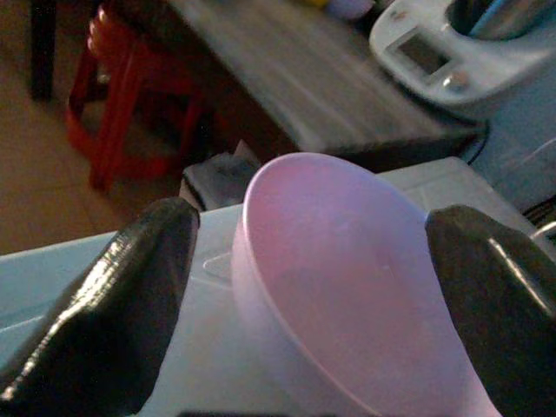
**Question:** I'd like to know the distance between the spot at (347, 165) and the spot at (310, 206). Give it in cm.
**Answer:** About 3 cm

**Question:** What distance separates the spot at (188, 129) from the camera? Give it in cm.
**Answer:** About 110 cm

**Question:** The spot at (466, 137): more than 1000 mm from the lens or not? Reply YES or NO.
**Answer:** NO

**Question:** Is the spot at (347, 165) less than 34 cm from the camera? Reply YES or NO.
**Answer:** YES

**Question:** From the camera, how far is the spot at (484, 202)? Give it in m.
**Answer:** About 0.49 m

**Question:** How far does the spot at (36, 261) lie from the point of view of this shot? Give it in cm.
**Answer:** About 14 cm

